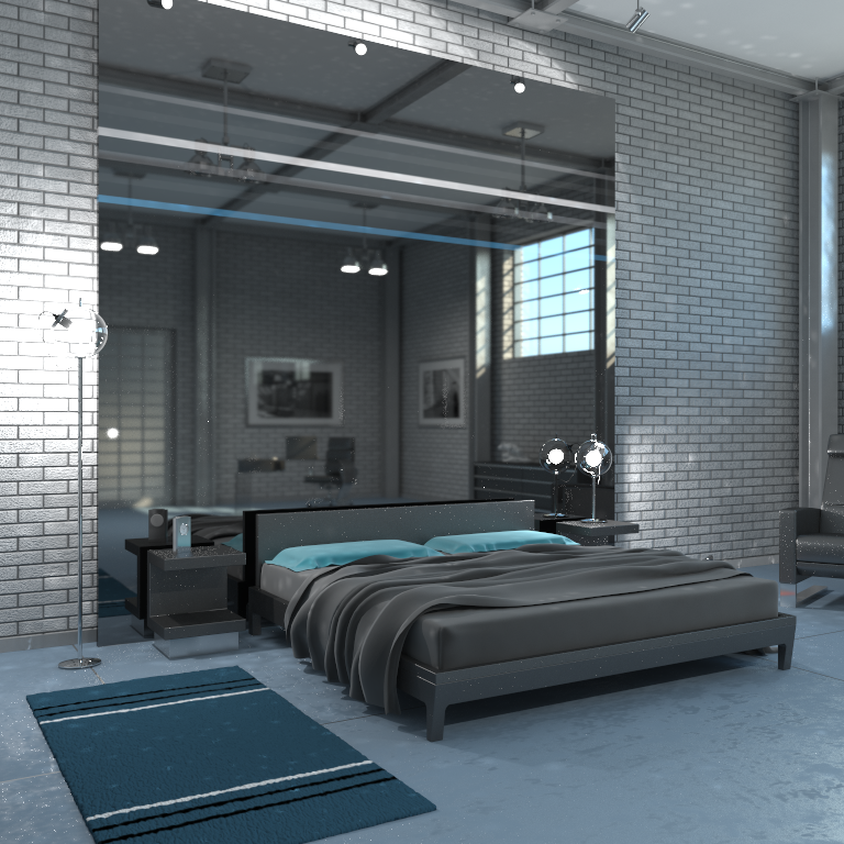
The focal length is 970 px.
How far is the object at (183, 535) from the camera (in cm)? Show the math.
Edges: (182, 515), (182, 556)
Actual size: about 21.0 cm
Size in pixels = 556 - 515 = 41 px
Distance = focal length * actual size / size in pixels = 970 * 21.0 / 41 = 496.8 cm
